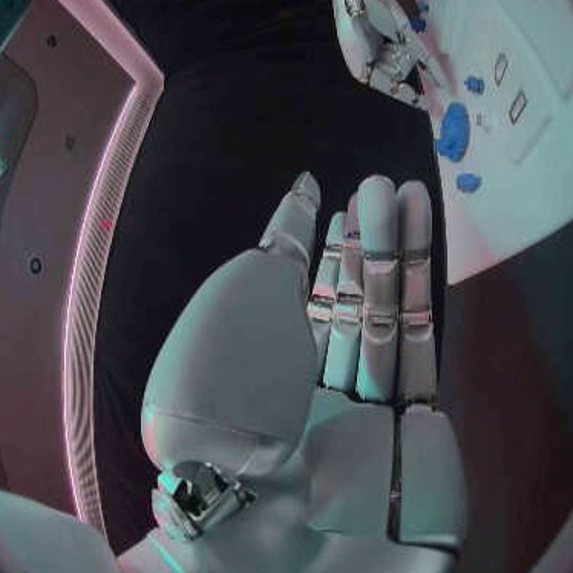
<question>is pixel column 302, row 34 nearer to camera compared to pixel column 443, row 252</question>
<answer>Nope</answer>
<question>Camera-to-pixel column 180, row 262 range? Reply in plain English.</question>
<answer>Its depth is about 81.3 cm.</answer>
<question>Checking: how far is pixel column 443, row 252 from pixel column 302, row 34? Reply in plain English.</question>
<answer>About 110.6 cm, straight-line.</answer>
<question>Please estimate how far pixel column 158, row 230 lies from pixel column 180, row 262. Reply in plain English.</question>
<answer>About 25.6 cm, straight-line.</answer>
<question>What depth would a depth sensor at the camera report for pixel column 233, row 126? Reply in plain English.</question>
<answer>Pixel column 233, row 126 sits about 80.2 cm away.</answer>
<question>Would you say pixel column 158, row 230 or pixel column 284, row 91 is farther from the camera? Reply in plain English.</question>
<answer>Pixel column 158, row 230 is farther.</answer>
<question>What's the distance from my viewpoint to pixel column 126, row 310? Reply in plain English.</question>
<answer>About 93.7 cm from the camera.</answer>
